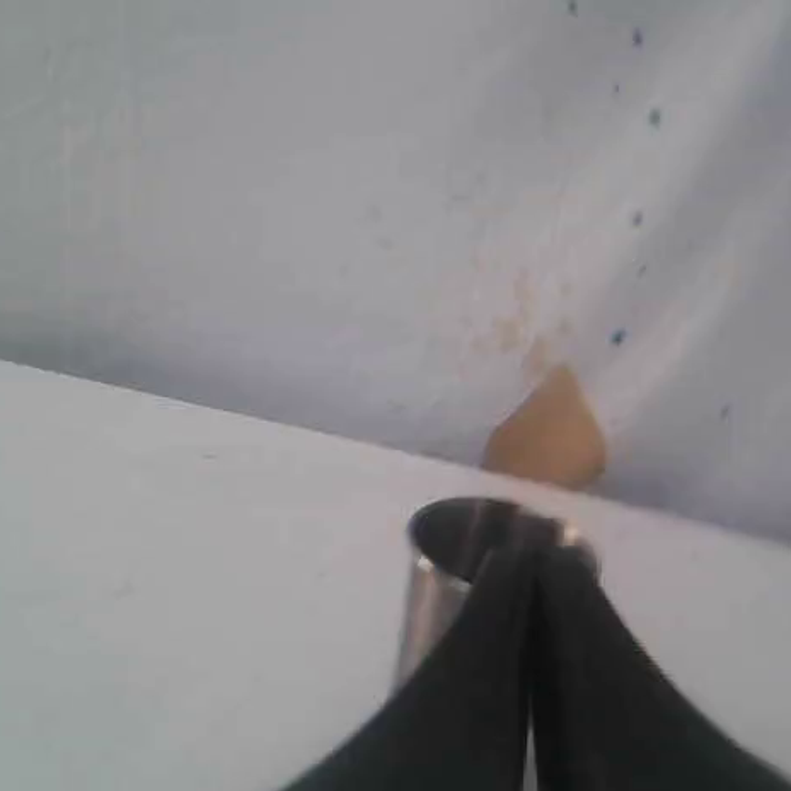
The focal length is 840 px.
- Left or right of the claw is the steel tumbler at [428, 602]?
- Left.
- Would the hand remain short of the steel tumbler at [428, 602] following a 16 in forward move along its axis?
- No.
